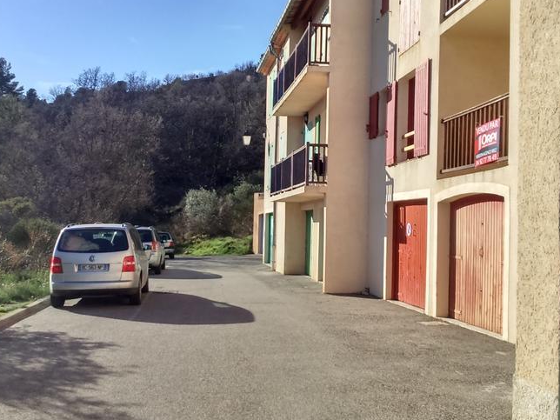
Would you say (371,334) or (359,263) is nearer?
(371,334)

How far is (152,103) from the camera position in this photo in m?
62.7

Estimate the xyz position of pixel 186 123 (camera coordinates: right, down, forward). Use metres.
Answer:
(-9.04, -8.40, 61.94)

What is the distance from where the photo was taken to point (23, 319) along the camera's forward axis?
11.7m

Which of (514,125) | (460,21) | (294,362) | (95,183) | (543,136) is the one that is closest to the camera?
(543,136)

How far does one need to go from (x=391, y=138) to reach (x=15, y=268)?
1088cm

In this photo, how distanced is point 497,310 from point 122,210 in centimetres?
2817

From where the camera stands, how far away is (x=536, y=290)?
4331 millimetres

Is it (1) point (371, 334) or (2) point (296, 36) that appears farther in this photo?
(2) point (296, 36)

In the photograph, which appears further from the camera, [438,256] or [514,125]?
[438,256]

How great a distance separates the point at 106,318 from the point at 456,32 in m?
8.28

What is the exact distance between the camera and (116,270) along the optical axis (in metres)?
12.9

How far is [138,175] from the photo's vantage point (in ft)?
118

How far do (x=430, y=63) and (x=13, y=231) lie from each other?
50.8 ft

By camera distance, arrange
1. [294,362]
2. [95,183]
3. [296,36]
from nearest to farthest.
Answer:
[294,362] < [296,36] < [95,183]

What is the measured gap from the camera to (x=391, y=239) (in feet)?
48.7

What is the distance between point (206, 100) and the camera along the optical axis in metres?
65.2

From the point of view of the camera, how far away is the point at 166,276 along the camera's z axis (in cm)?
2279

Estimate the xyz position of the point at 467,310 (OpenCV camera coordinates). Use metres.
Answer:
(3.26, 1.76, 11.46)

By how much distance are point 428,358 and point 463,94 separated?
19.3ft

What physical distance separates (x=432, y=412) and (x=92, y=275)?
28.2 feet

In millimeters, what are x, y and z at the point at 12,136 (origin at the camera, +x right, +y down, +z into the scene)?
(-16316, -4519, 38456)

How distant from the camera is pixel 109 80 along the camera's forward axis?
194 ft
